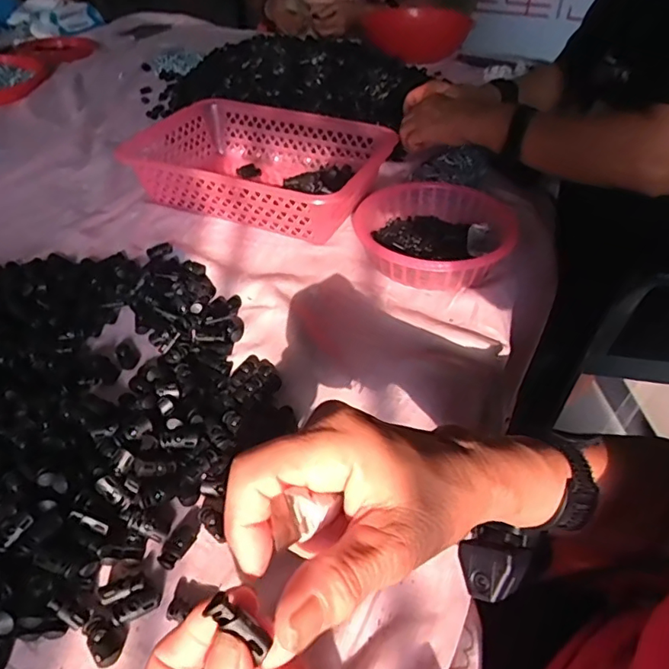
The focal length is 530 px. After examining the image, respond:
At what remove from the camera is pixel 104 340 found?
1.624 feet

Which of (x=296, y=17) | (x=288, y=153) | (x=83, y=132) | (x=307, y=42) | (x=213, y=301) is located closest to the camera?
(x=213, y=301)

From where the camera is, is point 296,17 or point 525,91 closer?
point 525,91

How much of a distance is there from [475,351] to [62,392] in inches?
13.95

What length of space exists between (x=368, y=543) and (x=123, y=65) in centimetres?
112.6

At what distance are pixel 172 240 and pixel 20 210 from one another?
21.5cm

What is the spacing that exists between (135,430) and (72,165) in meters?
0.526

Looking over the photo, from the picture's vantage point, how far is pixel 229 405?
428mm

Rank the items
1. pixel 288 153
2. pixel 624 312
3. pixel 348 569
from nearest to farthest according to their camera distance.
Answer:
1. pixel 348 569
2. pixel 624 312
3. pixel 288 153

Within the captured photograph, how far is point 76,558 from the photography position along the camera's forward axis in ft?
1.063

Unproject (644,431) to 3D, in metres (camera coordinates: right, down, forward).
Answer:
(0.635, 0.199, 1.086)

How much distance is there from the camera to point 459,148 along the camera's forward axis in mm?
718

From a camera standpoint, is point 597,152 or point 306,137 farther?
point 306,137

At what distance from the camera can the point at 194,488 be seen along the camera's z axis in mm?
379

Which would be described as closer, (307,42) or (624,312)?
(624,312)

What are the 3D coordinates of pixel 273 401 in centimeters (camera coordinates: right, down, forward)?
(-5.1, 5.5, 43.8)

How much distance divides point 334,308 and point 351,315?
0.062 feet

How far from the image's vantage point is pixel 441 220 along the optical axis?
2.069ft

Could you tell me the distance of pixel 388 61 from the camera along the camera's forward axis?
3.167ft

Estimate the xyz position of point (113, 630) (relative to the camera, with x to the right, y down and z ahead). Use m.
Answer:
(-0.130, 0.174, 0.311)

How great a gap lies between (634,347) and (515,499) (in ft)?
1.783

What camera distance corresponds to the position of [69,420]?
409mm

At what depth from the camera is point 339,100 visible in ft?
2.702
